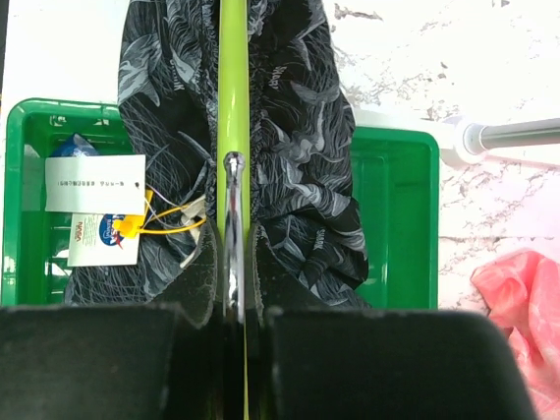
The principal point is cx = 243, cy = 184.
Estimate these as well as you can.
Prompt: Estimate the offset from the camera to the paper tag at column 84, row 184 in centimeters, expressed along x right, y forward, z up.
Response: (-12.7, 30.5, 0.0)

